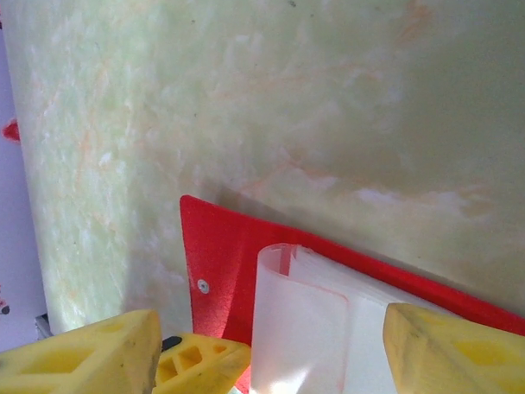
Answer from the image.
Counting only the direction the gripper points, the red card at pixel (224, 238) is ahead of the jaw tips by 7.5 centimeters.
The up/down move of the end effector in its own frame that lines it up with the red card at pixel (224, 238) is 2.0 centimeters down.
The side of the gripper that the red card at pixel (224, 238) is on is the left.
